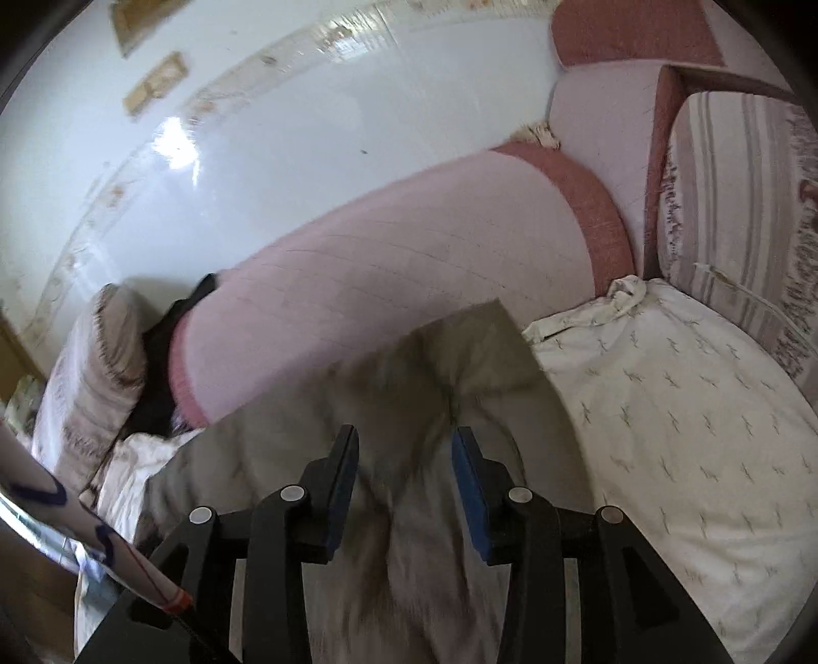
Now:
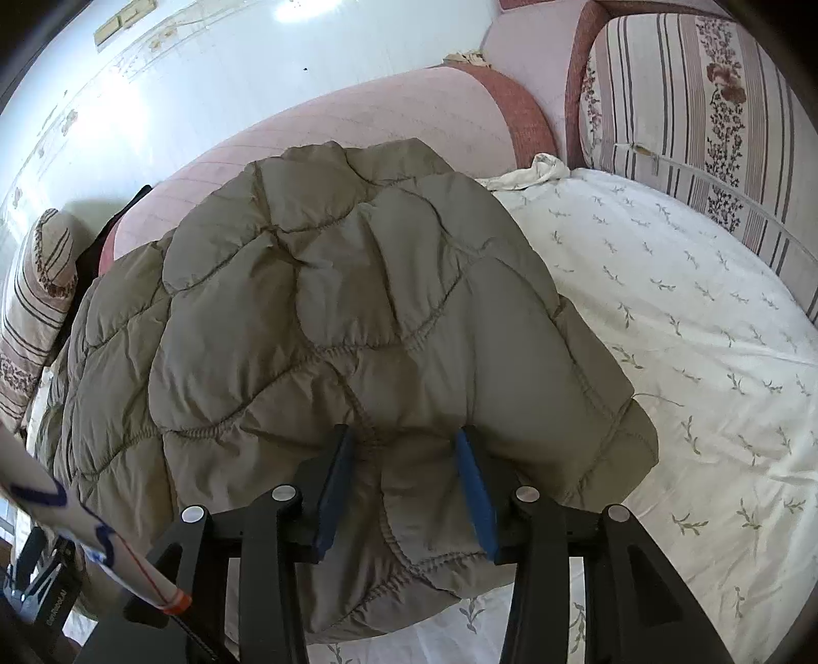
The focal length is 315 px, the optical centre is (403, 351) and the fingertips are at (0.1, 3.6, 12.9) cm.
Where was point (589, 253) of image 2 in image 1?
[653, 437]
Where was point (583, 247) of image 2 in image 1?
[648, 430]
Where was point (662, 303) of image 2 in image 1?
[704, 500]
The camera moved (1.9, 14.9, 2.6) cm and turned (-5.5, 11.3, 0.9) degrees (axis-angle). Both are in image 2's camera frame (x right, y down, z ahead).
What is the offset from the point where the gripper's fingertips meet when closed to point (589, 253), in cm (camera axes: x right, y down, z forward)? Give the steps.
Match in image 1: (653, 437)
Lens distortion: too large to triangulate
Depth ≈ 24.6 cm
Right of the camera ≈ 17.4 cm
Down from the camera ≈ -9.2 cm
From the fingertips = (right, down, depth) - fingertips = (17.4, -9.2, 24.6) - (0.1, 3.6, 12.9) = (17.3, -12.8, 11.7) cm
Is that point where the fingertips would close? no
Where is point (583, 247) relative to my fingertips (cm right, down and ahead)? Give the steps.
Match in image 1: (648, 430)
Lens distortion: too large to triangulate
Depth ≈ 25.3 cm
Right of the camera ≈ 17.1 cm
Down from the camera ≈ -9.9 cm
From the fingertips = (right, down, depth) - fingertips = (17.1, -9.9, 25.3) - (0.1, 3.6, 12.9) = (17.0, -13.5, 12.4) cm
Is that point where the fingertips would close? no
